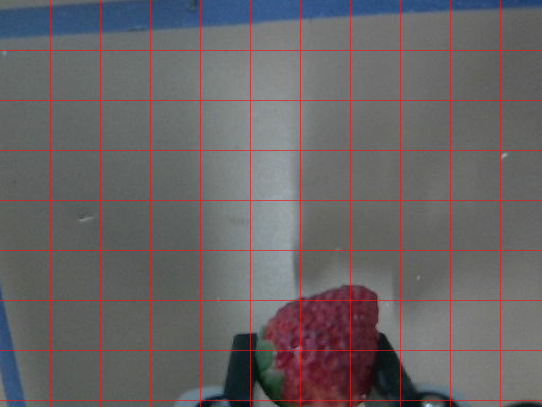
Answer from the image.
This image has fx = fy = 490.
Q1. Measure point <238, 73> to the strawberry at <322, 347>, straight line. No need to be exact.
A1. 3 in

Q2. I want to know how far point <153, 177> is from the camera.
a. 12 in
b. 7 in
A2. b

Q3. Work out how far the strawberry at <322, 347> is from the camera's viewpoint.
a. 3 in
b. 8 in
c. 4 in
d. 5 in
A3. d

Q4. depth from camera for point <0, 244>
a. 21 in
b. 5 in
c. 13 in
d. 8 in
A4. d

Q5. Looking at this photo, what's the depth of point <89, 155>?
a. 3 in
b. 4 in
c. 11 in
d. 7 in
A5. d

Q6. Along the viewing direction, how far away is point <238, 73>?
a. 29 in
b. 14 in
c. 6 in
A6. c

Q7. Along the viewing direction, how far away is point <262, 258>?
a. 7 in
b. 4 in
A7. a

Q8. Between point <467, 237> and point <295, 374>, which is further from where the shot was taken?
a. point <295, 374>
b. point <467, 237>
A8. b

